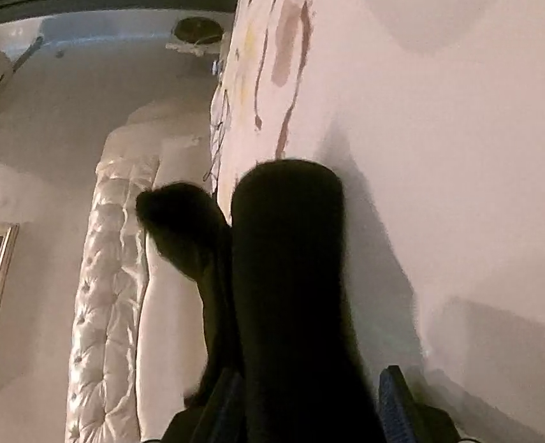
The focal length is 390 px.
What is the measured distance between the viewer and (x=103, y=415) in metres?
1.076

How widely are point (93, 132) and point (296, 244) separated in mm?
2314

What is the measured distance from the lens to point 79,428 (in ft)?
3.512

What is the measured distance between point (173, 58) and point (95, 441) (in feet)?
7.867

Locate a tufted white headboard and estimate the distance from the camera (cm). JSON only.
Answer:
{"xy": [108, 312], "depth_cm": 131.1}

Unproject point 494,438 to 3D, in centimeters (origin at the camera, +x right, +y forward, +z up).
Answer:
(5.7, 7.8, -5.5)

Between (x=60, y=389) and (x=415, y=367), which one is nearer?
(x=415, y=367)

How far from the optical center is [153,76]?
2.448m

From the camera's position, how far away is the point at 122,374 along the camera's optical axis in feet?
3.808

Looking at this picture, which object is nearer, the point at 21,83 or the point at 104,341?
the point at 104,341

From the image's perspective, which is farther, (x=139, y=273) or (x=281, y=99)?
(x=139, y=273)

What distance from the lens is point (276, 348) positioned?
0.515ft

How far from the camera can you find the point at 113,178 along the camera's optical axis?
1692 millimetres

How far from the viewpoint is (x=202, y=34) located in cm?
246.8

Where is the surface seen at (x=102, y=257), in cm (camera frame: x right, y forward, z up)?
(-67.7, 145.1, -12.5)

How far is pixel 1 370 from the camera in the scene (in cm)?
137.5

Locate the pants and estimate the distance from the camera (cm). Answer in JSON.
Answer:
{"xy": [299, 324], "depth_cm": 16.2}

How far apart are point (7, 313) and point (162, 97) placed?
1516mm

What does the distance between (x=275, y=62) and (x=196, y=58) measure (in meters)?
2.433
